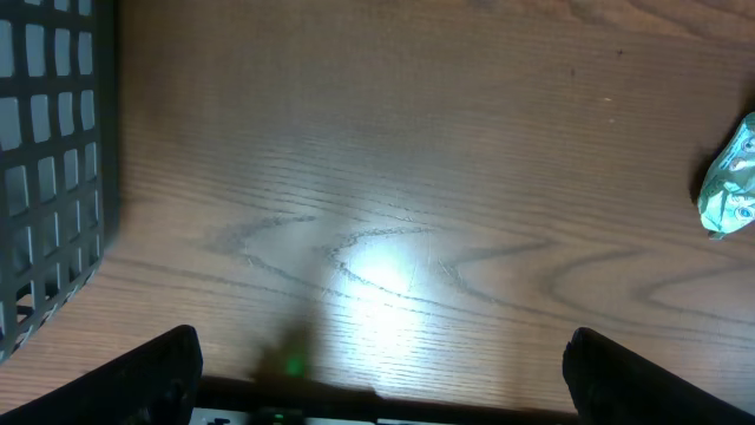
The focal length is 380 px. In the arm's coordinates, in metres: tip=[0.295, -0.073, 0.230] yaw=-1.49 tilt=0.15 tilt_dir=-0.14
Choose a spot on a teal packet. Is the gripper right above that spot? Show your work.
Teal packet: pixel (727, 194)
Where the gripper would land: (370, 166)
Error right in the picture ≈ 0.280 m
Error up in the picture ≈ -0.012 m
Picture right, in the arm's axes = (cos(yaw), sin(yaw)) = (cos(-1.49), sin(-1.49)) = (0.081, -0.997)
Picture up, in the arm's axes = (-sin(yaw), cos(yaw)) = (0.997, 0.081)
Move = error right × picture right + error up × picture up = 0.280 × (0.081, -0.997) + (-0.012) × (0.997, 0.081) = (0.011, -0.280) m
Goal = tip + move = (0.295, -0.073) + (0.011, -0.280) = (0.306, -0.353) m
Length of the move = √(0.011² + (-0.280)²) = 0.280 m
Lined up (within 0.02 m)? 0.280 ≥ 0.02, so no
